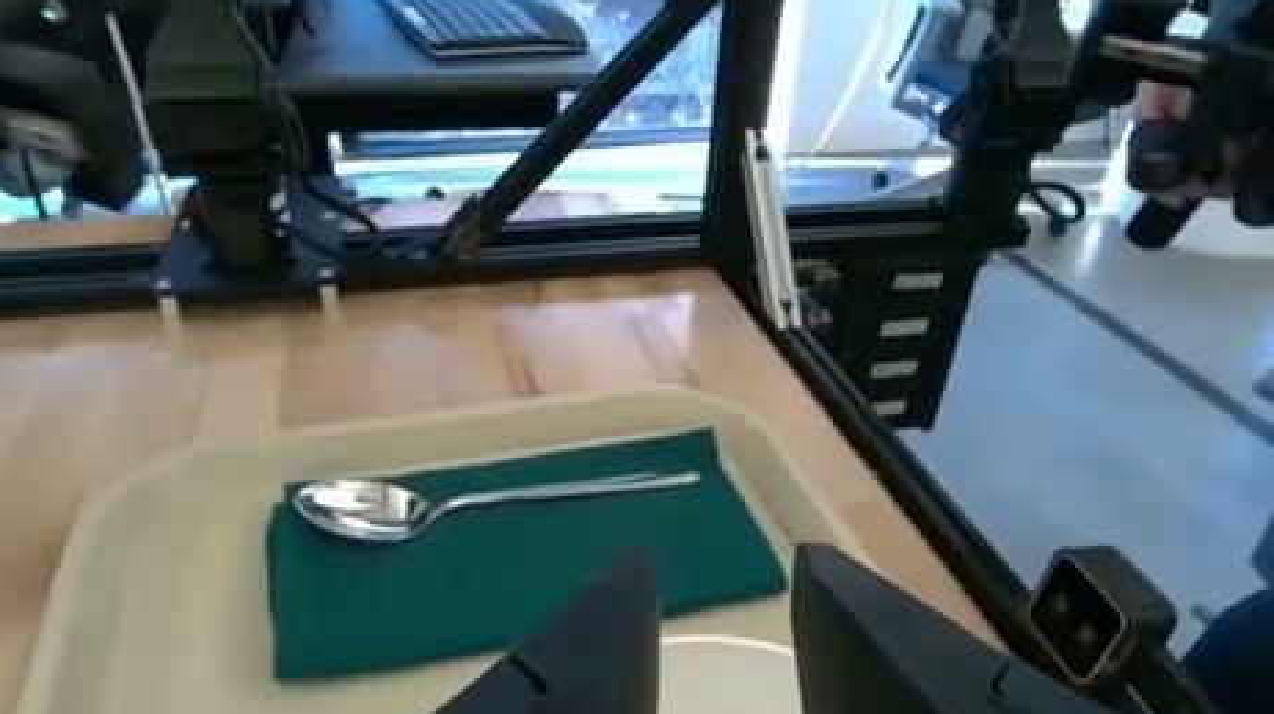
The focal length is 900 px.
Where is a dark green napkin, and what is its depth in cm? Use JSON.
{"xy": [431, 599], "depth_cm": 40.4}
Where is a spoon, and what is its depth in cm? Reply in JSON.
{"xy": [357, 508], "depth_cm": 43.1}
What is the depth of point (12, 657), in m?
0.372
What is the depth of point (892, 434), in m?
0.527
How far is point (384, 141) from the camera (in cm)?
93.7
